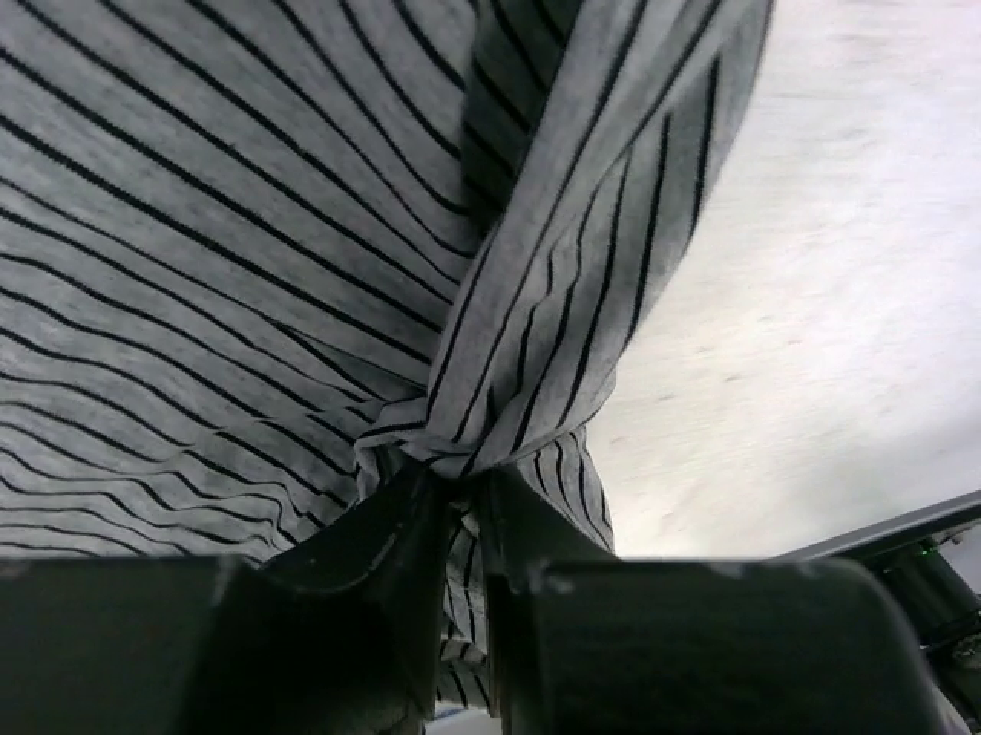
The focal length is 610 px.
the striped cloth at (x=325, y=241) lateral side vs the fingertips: left
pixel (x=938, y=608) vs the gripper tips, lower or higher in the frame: lower
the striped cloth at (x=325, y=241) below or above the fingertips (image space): above
